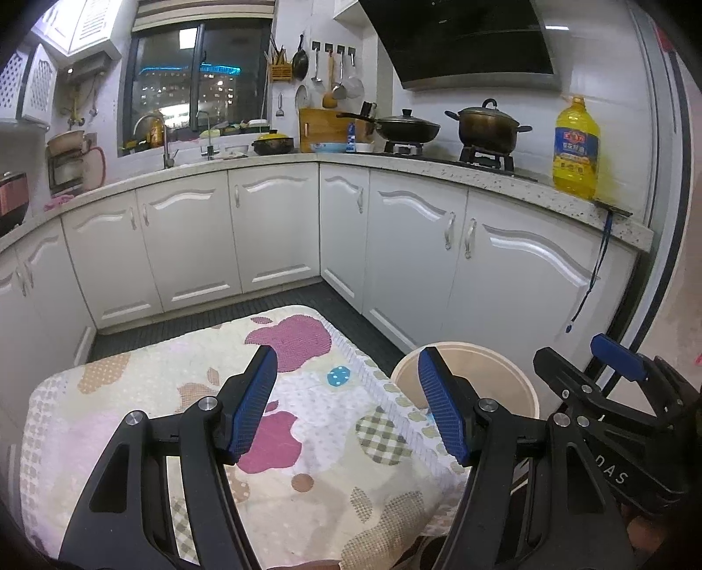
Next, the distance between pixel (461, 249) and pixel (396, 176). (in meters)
0.334 m
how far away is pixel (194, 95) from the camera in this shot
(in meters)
1.269 m
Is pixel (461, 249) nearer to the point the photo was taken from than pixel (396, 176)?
yes
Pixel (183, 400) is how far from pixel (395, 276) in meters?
0.811 m
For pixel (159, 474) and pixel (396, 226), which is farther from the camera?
pixel (396, 226)
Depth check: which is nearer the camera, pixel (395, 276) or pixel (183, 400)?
pixel (183, 400)
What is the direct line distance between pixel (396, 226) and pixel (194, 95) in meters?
1.674 m
